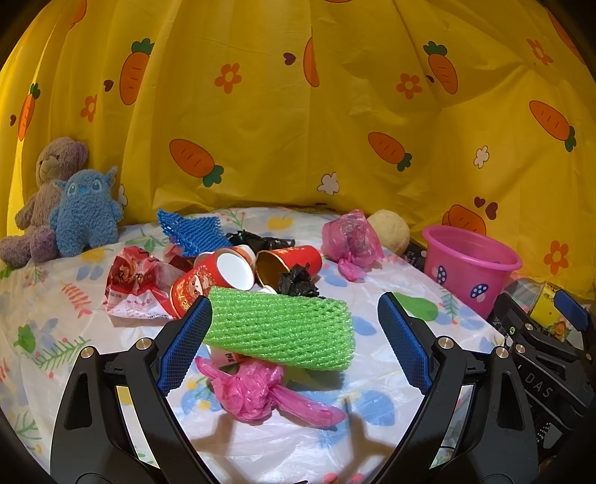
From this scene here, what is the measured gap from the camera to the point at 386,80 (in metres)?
0.501

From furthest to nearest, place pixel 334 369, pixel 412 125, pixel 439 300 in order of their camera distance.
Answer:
pixel 412 125
pixel 439 300
pixel 334 369

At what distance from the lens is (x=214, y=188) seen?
1.845 feet

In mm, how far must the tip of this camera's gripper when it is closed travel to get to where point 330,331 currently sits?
66

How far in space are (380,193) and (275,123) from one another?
401mm

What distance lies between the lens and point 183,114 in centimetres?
45.5

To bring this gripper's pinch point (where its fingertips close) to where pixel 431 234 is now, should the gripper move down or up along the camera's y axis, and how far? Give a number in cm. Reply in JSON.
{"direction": "up", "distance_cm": 4.1}

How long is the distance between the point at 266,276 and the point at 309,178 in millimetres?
298

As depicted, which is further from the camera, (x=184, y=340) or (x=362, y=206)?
(x=362, y=206)

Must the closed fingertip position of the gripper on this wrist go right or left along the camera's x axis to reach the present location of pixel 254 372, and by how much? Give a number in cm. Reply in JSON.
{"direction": "left", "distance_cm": 3.0}

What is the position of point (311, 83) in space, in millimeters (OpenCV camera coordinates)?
(37, -334, 412)

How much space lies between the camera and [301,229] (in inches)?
20.39

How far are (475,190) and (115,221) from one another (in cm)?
93.1

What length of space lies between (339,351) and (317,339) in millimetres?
22

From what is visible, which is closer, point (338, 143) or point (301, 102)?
point (301, 102)

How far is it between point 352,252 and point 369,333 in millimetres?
164

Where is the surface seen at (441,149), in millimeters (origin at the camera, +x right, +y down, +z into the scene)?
(472, -284, 583)

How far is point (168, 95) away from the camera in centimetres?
39.6

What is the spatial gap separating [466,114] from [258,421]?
0.824m

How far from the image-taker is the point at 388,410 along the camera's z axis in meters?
0.155

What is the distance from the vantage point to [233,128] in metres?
0.488

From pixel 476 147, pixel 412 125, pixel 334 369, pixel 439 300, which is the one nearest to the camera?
pixel 334 369

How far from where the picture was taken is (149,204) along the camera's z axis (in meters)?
0.439

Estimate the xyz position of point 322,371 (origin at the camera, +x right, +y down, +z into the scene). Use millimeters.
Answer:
(27, 137, 202)

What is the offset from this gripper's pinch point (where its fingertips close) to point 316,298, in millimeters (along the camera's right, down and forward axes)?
(19, 19, 63)

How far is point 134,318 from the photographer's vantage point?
0.750 ft

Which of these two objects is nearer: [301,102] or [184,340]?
[184,340]
